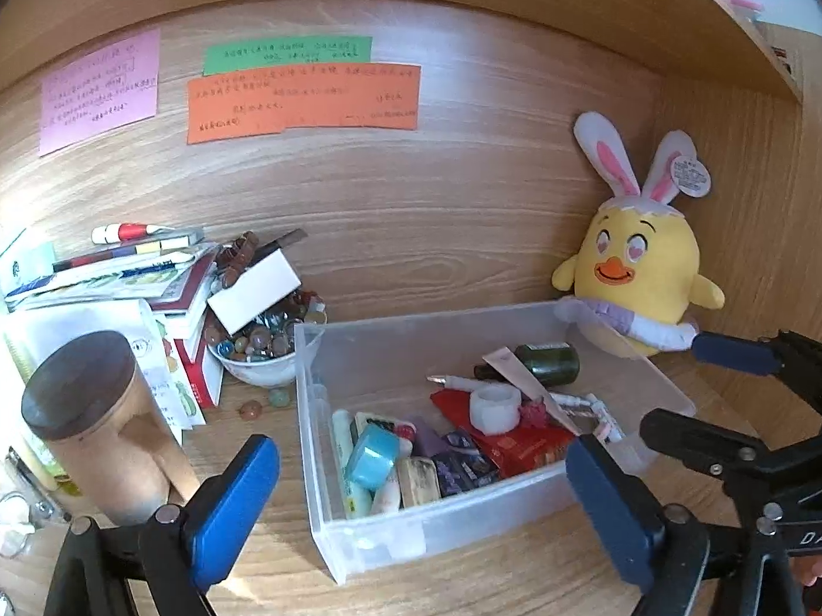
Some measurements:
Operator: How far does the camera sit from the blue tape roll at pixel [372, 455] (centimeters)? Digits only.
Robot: 19.4
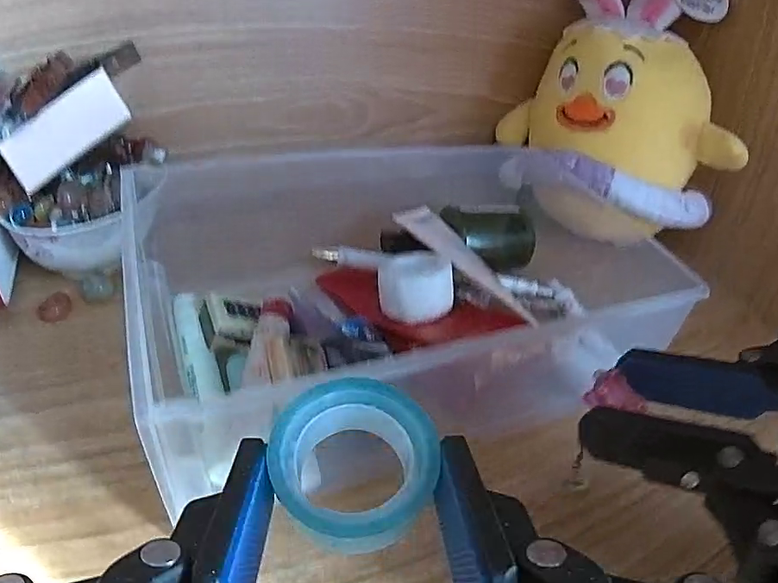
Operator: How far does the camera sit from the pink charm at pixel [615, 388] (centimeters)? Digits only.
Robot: 16.3
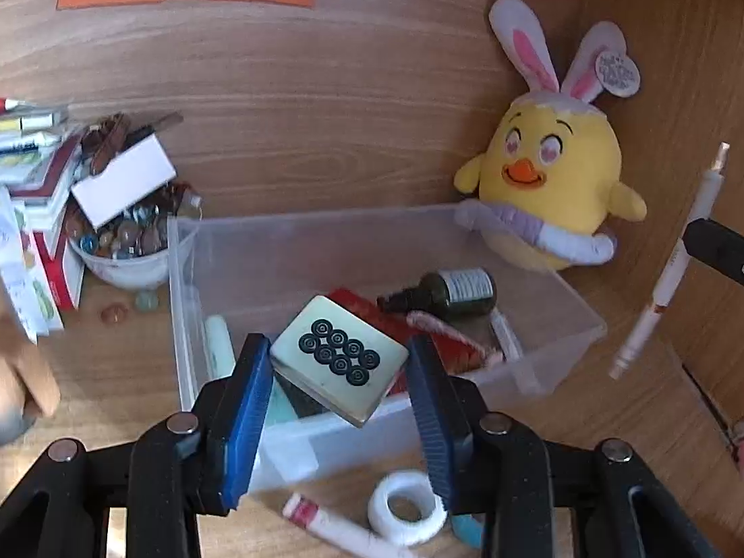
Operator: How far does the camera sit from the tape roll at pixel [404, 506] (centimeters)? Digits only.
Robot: 19.5
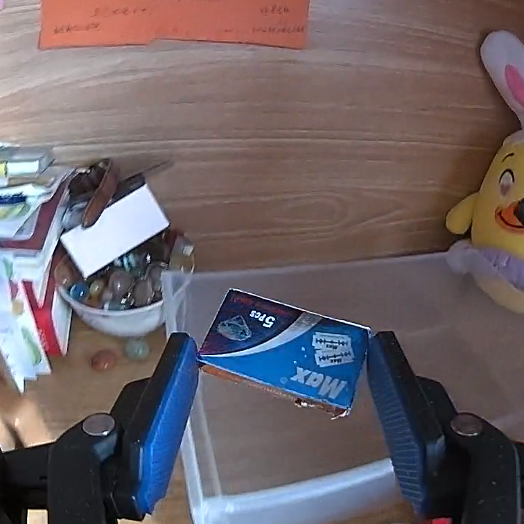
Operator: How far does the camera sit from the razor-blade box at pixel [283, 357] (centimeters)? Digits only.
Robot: 11.4
